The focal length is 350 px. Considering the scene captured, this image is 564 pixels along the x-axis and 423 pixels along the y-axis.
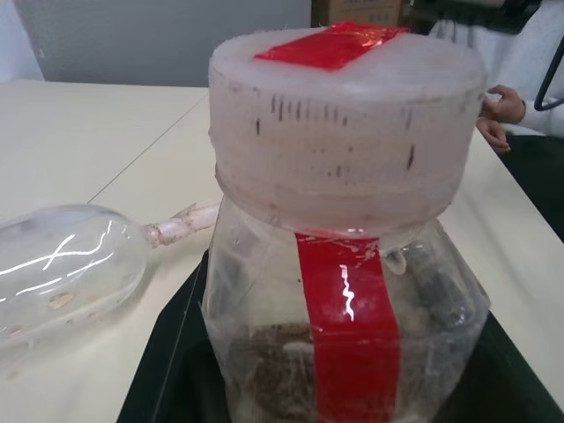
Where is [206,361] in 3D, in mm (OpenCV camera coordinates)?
(-13, 26, 61)

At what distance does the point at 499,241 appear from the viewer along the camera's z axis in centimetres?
24.9

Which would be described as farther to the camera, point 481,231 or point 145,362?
point 481,231

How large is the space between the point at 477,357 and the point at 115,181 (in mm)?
333

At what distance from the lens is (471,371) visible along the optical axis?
0.062m

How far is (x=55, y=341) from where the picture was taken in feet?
0.560

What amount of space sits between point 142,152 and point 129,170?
40mm

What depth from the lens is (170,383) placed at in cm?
5.5

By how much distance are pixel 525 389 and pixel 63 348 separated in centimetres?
18.9

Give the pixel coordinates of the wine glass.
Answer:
(62, 274)

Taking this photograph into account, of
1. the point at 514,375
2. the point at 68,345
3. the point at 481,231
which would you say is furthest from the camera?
the point at 481,231

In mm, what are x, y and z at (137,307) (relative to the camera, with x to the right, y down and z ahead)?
(-79, 51, 189)

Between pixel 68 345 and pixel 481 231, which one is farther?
pixel 481 231

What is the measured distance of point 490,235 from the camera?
254mm

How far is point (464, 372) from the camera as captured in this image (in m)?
0.063

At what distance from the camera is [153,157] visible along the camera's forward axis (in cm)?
36.8

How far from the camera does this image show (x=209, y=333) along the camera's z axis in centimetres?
6.3

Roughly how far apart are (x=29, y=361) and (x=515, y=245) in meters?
0.301
